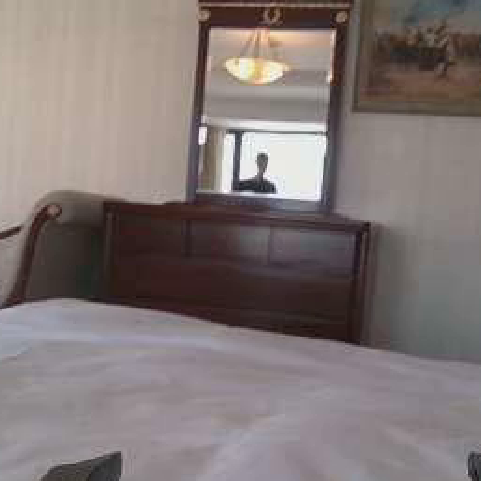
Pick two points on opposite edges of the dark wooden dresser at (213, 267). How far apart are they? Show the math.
Actual size ≈ 112.9 cm
Endpoints: (104, 259), (366, 280)
Size in the image = √((366 − 104)² + (280 − 259)²) = 263 px
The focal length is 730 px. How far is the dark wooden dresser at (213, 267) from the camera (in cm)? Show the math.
Distance = focal length × actual size / size in the image = 730 × 112.9 / 263 = 313.4 cm
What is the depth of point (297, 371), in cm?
109.0
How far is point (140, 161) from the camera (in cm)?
360.8
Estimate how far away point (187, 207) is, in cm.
308.3
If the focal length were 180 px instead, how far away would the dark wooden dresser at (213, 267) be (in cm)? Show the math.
Distance = focal length × actual size / size in the image = 180 × 112.9 / 263 = 77.3 cm
